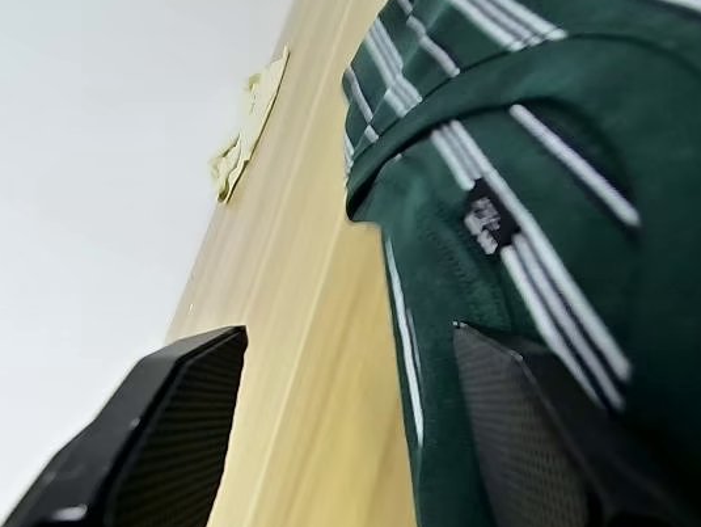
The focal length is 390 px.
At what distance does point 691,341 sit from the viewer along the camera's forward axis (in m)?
0.07

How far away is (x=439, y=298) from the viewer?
117 millimetres

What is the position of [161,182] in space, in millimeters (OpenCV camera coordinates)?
(-284, -120, 599)

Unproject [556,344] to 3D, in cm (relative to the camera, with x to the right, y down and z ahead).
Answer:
(4.6, 1.8, 9.0)

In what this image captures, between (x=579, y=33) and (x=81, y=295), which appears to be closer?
(x=579, y=33)

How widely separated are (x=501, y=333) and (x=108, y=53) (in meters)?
0.69

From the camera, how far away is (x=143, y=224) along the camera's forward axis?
1.916ft

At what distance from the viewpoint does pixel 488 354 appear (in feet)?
0.26

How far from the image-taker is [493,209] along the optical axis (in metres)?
0.11

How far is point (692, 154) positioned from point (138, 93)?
0.67 m

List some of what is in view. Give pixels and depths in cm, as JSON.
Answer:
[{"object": "cloth", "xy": [595, 144], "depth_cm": 10.0}, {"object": "pale scrap", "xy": [248, 119], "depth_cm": 57.1}]

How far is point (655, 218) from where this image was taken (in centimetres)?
8.6

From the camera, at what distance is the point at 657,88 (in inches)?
3.76

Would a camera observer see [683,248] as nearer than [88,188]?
Yes

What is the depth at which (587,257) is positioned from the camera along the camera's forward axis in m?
0.09

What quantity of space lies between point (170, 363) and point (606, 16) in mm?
140

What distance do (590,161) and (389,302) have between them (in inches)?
2.75

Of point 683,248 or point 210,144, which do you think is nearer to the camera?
point 683,248
